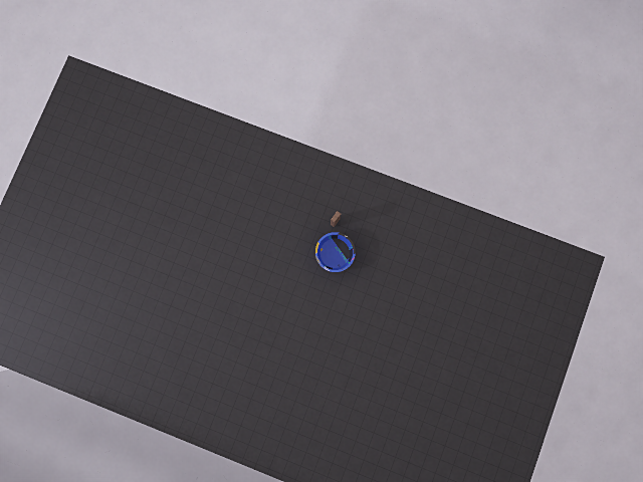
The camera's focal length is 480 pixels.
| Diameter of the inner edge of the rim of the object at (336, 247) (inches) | 2.5 |
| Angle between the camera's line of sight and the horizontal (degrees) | 84 |
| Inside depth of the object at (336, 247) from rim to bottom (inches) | 1.0 |
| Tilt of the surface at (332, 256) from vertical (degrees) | 90 |
